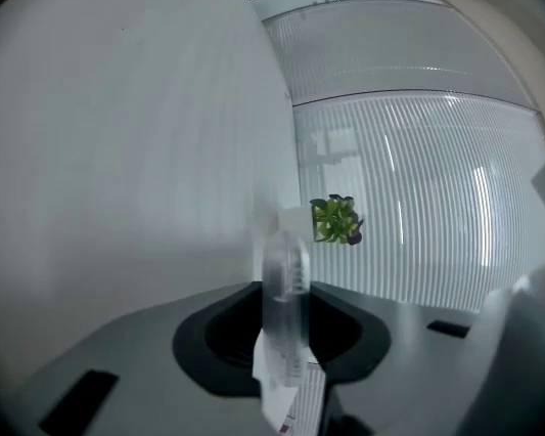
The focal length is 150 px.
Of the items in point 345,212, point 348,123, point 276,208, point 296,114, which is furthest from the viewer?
point 296,114

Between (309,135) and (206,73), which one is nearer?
(206,73)

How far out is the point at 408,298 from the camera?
14.59 inches

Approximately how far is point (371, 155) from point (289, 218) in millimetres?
383

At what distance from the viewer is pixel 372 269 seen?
1.393 ft

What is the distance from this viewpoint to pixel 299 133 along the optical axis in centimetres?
52.1

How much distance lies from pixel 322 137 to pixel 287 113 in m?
0.15

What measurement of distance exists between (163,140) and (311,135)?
1.714 feet

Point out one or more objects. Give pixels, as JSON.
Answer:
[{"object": "small potted plant", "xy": [335, 219]}, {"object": "calculator", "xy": [284, 284]}]

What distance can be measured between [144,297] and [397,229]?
1.859 feet

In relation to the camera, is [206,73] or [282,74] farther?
[282,74]

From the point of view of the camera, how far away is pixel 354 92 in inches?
17.20

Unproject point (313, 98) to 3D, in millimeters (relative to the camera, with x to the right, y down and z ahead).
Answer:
(161, -472, 500)

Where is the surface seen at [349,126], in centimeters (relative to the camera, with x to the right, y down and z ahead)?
(26.9, -31.9, 45.2)

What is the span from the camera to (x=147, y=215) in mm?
91

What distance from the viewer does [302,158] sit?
51.6cm

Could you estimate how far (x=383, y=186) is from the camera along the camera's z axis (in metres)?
0.41

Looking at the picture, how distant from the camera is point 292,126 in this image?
502 mm
